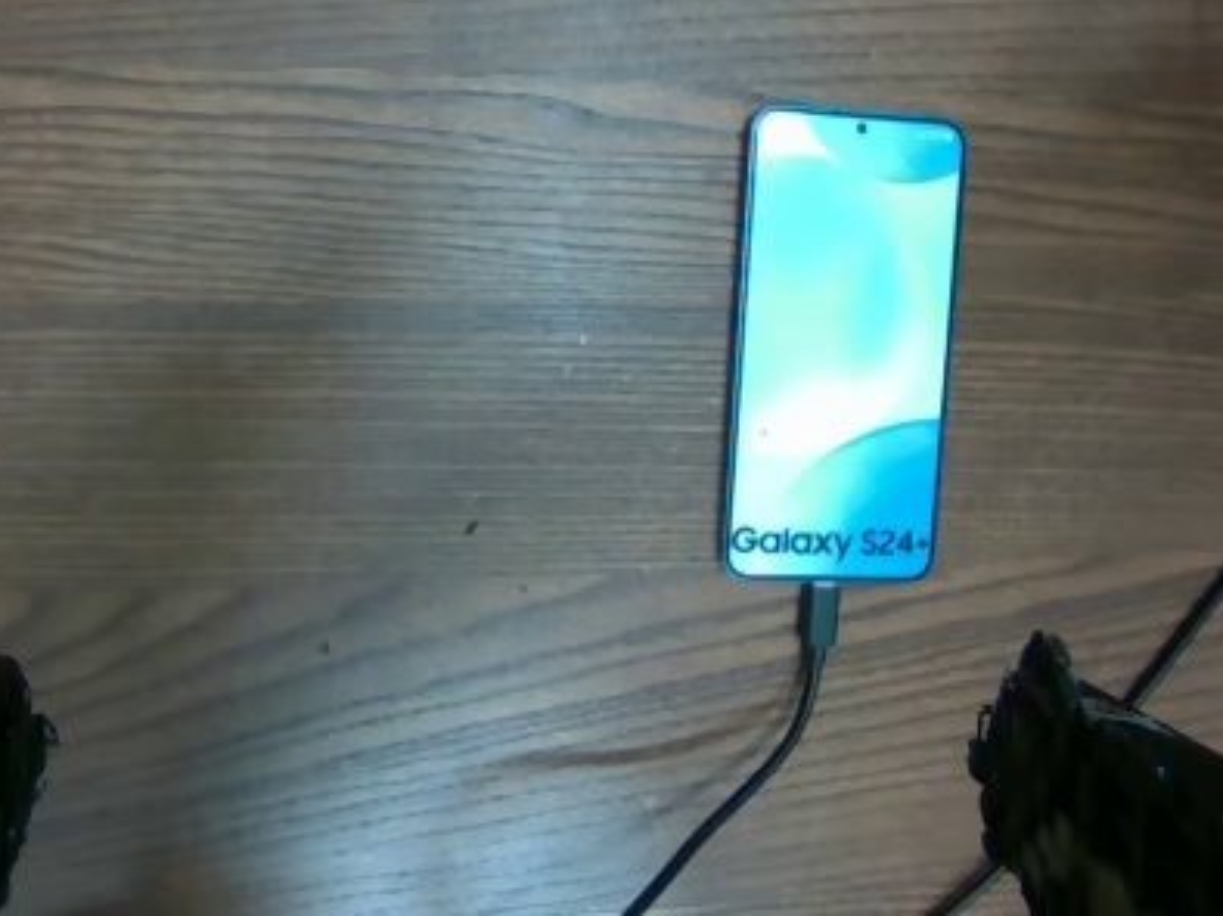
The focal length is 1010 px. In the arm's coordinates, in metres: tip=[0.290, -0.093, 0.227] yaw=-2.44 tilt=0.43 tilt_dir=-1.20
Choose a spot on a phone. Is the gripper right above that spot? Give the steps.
Phone: at (855, 172)
Where the gripper would land: (418, 427)
Offset right in the picture ≈ 0.144 m
Offset up in the picture ≈ 0.085 m
Picture right, in the arm's axes = (cos(yaw), sin(yaw)) = (cos(-2.44), sin(-2.44)) = (-0.764, -0.645)
Picture up, in the arm's axes = (-sin(yaw), cos(yaw)) = (0.645, -0.764)
Move = offset right · picture right + offset up · picture up = 0.144 · (-0.764, -0.645) + 0.085 · (0.645, -0.764) = (-0.055, -0.158) m
Target = tip + move = (0.290, -0.093) + (-0.055, -0.158) = (0.235, -0.251) m
Length of the move = √((-0.055)² + (-0.158)²) = 0.167 m
Lined up (within 0.02 m)? 0.167 ≥ 0.02, so no
